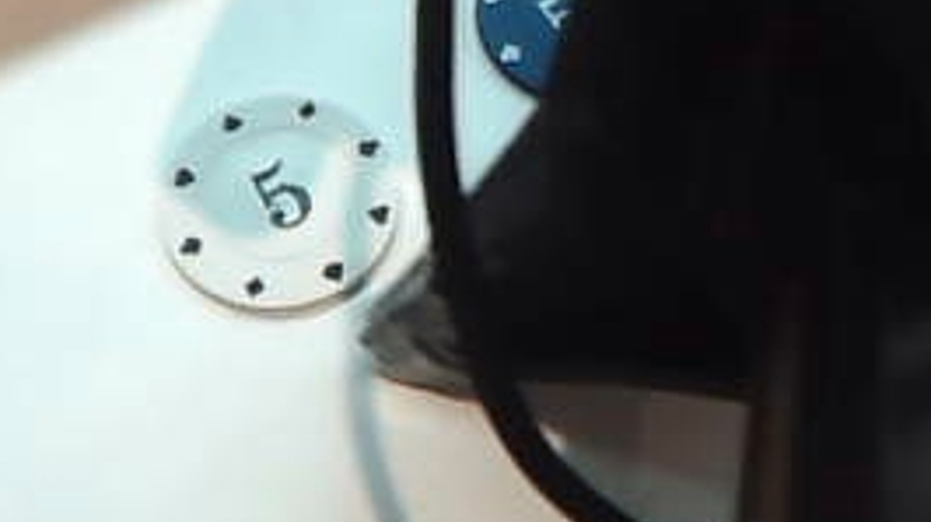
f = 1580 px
- Is the chip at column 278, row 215 narrow enough for a 9 cm grip? Reply YES or NO.
- YES
- Does the chip need to be pushed right or left to be horizontally centred in the photo?
- right
